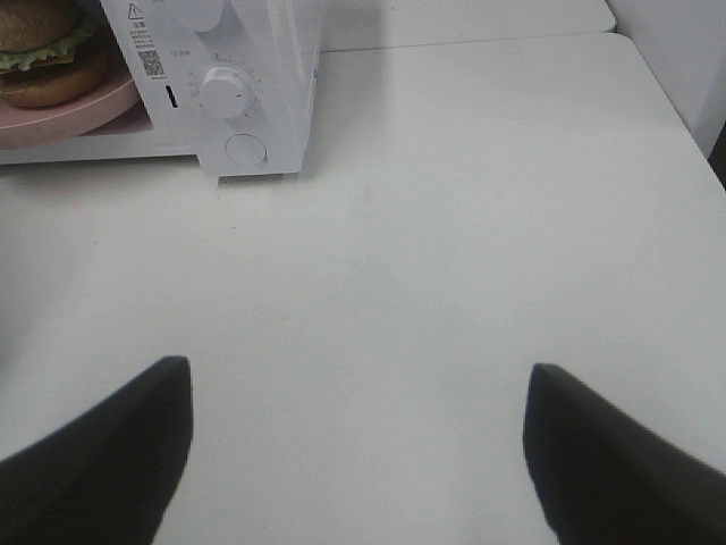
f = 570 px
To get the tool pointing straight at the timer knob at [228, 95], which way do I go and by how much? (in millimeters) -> left 96; up 28
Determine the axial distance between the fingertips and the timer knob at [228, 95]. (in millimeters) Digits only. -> 352
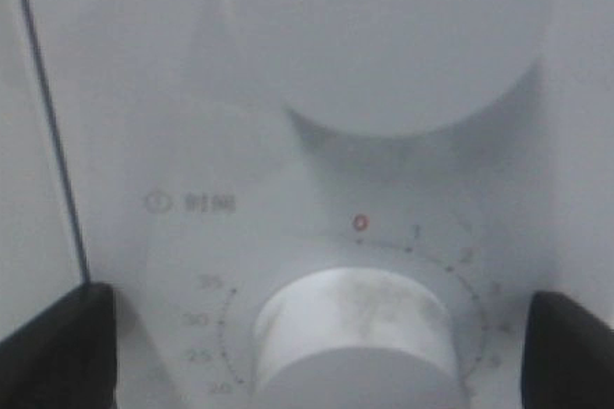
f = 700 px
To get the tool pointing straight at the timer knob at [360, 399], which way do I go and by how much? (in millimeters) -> right 5; down 3
